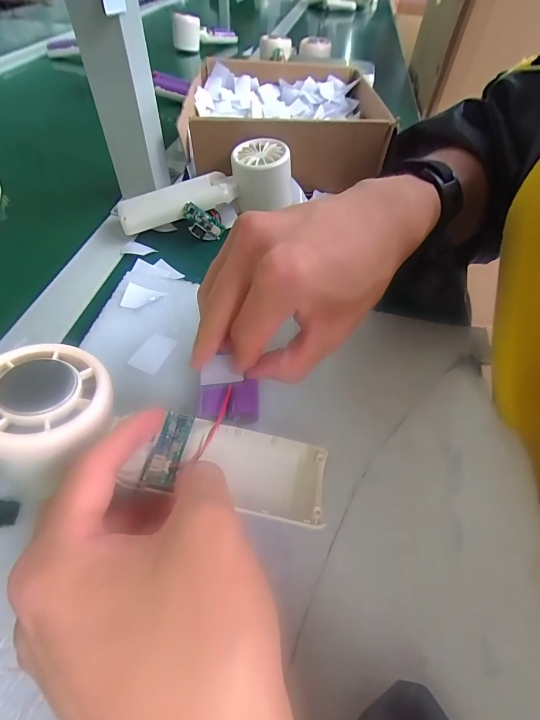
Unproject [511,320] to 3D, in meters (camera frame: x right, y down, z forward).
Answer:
(0.147, -0.024, 0.215)

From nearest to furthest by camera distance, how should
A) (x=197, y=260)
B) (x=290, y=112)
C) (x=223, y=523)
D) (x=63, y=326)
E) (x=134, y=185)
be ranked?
(x=223, y=523) → (x=63, y=326) → (x=197, y=260) → (x=134, y=185) → (x=290, y=112)

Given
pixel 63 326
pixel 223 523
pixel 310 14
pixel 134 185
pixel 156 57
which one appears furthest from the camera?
pixel 310 14

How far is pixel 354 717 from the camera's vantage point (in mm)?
129

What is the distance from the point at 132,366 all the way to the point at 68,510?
12.5 cm

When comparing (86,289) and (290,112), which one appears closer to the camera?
(86,289)

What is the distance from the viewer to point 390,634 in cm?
15.1

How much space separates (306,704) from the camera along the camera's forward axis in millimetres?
131

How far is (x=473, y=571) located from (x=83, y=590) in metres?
0.17

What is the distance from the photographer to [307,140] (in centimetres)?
35.2

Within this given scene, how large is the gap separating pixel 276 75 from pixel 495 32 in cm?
34.4

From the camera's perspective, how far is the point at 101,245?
0.32 metres

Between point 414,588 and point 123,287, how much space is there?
0.867 ft

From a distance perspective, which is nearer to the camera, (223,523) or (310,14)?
(223,523)

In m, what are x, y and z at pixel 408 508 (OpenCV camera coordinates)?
(0.072, 0.077, 0.184)

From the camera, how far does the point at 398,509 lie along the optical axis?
0.601 ft

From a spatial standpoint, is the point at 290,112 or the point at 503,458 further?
the point at 290,112

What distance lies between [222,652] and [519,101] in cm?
36.2

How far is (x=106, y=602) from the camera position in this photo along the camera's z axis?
9.6 cm

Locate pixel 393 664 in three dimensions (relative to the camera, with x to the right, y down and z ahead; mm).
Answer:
(50, 125, 144)

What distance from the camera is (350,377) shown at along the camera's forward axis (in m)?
0.23

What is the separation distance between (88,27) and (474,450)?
383mm

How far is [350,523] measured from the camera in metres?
0.18
